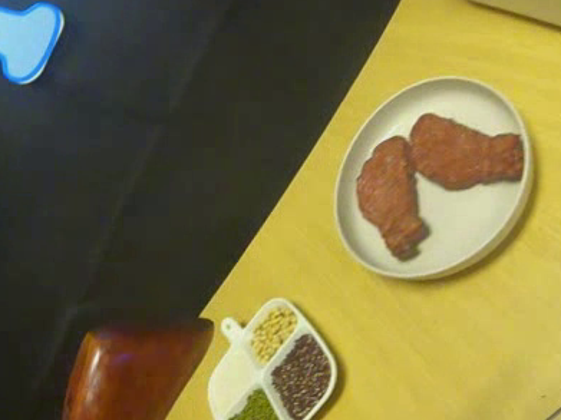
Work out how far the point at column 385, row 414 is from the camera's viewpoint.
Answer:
13.7 in
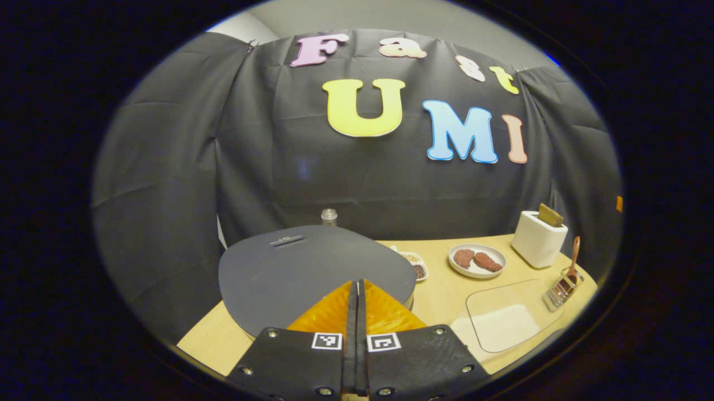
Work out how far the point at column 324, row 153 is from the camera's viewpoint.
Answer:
26.5 in
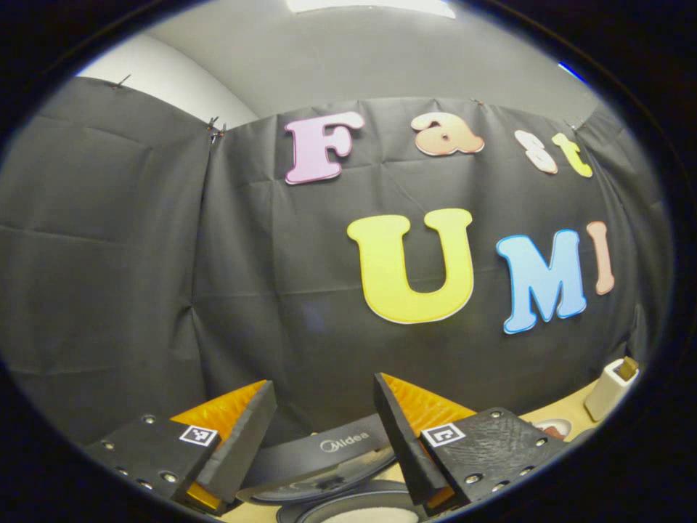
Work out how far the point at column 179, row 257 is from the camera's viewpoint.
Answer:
24.4 in
